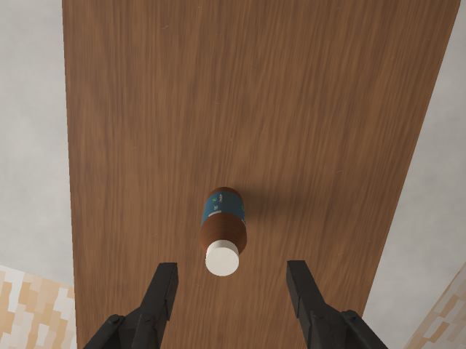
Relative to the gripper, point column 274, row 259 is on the right.
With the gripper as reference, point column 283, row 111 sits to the right.
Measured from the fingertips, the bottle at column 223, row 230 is 10.5 cm away.
